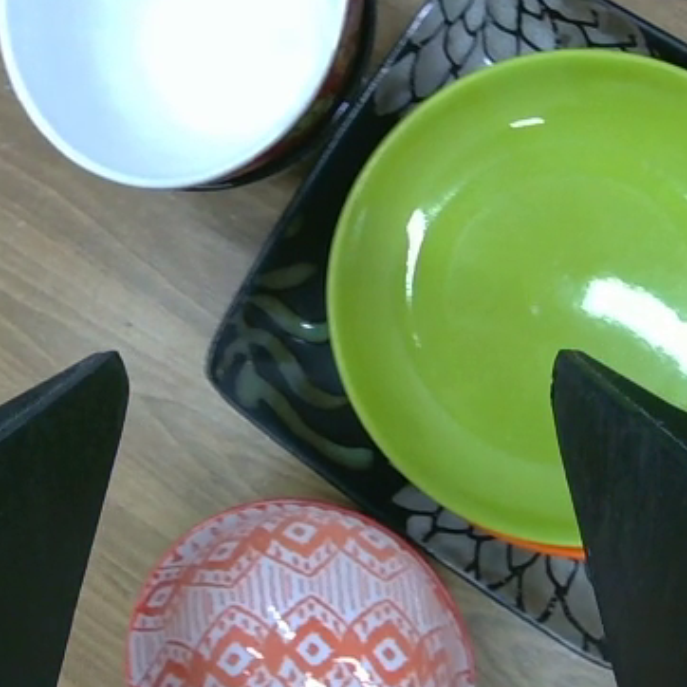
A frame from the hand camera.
From the end effector fingertips to the black square floral plate at (501, 6) it is 6.7 inches.
The distance separating the red-patterned bowl at (219, 651) from the fingertips is 6.1 inches.
